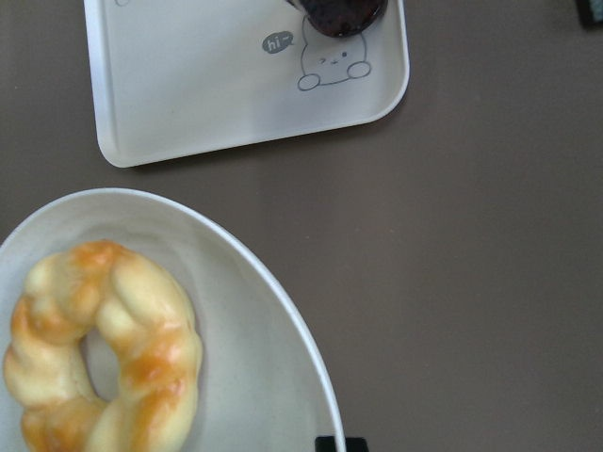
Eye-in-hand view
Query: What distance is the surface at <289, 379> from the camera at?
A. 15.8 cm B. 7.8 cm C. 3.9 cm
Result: A
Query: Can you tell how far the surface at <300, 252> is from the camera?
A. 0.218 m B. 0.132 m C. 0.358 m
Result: C
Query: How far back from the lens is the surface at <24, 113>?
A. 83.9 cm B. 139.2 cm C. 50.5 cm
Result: C
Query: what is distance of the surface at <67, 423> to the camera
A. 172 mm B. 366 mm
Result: A
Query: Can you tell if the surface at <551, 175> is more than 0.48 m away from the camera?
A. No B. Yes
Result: A
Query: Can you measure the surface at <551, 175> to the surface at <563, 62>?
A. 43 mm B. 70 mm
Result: B
